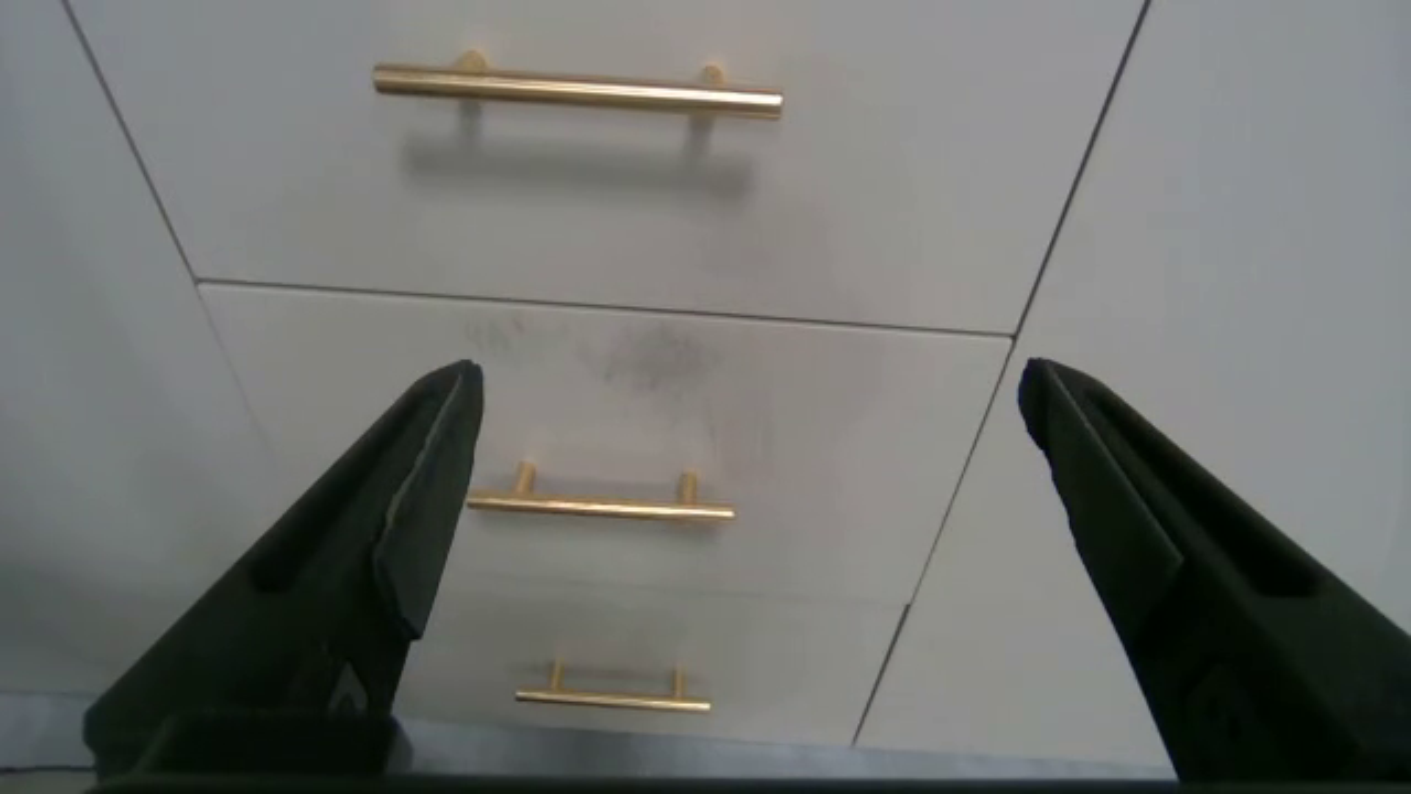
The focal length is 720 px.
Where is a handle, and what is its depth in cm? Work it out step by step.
Pixel: (468, 80)
Endpoints: (373, 68), (780, 95)
Apparent size = √((780 - 373)² + (95 - 68)²) = 408 px
True size ≈ 14.3 cm
Distance = focal length · true size / apparent size = 720 · 14.3 / 408 = 25.2 cm
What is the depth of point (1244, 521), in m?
0.085
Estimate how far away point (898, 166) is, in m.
0.304
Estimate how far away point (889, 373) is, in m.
0.376
